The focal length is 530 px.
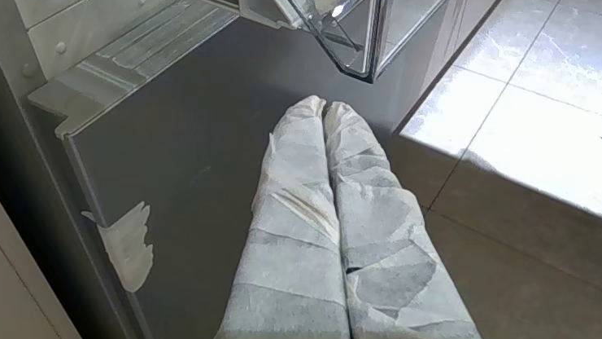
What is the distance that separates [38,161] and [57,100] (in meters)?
0.072

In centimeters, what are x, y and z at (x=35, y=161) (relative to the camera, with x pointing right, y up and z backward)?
(-21.5, 0.6, -41.7)

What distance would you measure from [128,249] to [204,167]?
4.14 inches

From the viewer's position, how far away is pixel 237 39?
1.552ft

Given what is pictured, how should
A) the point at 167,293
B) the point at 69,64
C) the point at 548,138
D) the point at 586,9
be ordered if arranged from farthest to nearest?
the point at 586,9, the point at 548,138, the point at 167,293, the point at 69,64

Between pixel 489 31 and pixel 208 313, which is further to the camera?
pixel 489 31

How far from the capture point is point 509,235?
1203mm

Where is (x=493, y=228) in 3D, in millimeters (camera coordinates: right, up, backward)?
(428, -131, -1211)

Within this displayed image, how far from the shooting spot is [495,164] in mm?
1356

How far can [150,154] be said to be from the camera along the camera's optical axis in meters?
0.432

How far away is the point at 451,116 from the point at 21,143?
122.3 centimetres

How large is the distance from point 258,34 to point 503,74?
50.09 inches

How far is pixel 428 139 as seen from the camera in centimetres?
141.8

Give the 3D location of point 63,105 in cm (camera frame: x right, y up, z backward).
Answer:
(-17.0, 4.6, -36.8)

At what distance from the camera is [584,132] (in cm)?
145.3

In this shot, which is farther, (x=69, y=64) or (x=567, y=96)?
(x=567, y=96)

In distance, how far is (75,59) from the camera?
1.340 feet

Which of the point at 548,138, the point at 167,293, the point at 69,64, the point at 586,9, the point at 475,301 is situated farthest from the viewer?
the point at 586,9

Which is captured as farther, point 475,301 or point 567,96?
point 567,96

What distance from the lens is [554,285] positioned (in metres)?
1.129

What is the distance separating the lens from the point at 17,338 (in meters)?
0.530

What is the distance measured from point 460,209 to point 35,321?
3.125 ft

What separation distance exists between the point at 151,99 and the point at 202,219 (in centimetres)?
18.5
